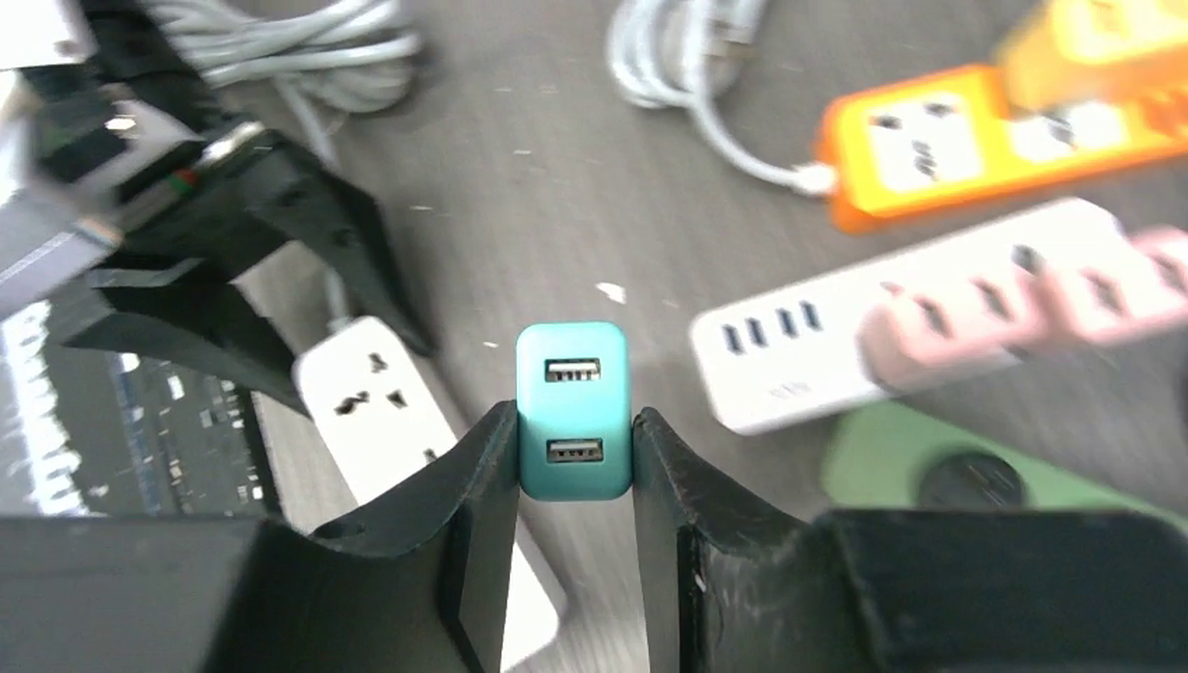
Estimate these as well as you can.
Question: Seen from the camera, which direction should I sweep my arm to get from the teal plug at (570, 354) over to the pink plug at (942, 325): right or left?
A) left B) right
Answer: B

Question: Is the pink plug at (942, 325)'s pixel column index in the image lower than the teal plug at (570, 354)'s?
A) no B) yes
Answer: A

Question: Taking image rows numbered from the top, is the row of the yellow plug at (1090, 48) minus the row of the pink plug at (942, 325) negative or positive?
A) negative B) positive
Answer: A

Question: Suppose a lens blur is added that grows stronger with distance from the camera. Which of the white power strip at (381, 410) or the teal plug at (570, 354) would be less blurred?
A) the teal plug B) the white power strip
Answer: A

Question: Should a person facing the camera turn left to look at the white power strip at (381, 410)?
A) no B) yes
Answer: A

